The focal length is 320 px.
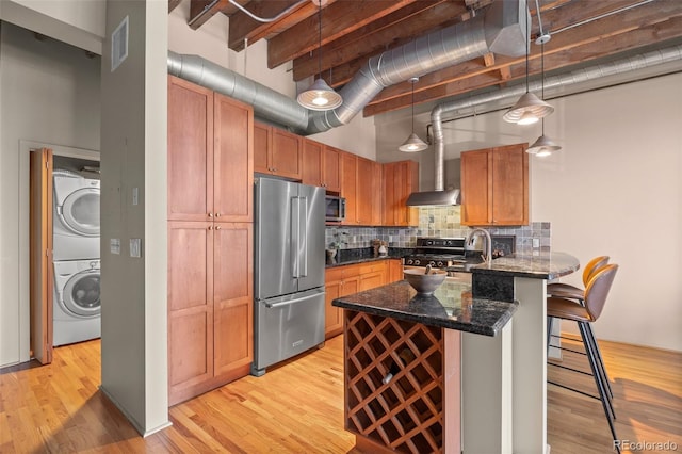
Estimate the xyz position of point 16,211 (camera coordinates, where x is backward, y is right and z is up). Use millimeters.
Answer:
(-3078, -3092, 147)

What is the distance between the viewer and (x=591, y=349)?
229 centimetres

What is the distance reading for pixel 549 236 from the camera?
414 cm

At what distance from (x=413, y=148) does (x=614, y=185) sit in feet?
7.75

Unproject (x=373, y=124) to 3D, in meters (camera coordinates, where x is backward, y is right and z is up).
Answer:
(-5.70, 0.57, 1.81)

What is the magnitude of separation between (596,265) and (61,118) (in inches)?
205

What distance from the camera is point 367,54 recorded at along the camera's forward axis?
3.65 metres

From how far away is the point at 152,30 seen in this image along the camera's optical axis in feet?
6.79

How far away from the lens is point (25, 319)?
122 inches

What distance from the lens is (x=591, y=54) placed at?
130 inches

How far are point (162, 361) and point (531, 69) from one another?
14.9 feet

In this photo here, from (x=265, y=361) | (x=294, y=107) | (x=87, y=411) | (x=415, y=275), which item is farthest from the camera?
(x=294, y=107)

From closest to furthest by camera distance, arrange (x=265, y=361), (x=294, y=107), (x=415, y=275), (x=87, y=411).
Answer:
1. (x=415, y=275)
2. (x=87, y=411)
3. (x=265, y=361)
4. (x=294, y=107)

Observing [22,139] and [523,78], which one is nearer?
[22,139]

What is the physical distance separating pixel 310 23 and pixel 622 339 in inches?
190

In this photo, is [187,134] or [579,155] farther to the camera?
[579,155]

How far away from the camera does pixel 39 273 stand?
309 centimetres

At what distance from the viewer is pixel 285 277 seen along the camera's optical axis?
3.09 meters

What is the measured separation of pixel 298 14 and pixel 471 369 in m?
3.00

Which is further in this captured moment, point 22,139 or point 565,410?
point 22,139

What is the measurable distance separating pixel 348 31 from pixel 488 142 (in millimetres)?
2705

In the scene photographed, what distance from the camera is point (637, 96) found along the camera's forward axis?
3.62 metres

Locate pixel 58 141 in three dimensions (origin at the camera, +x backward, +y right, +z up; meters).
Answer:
(-3.28, -2.87, 0.87)
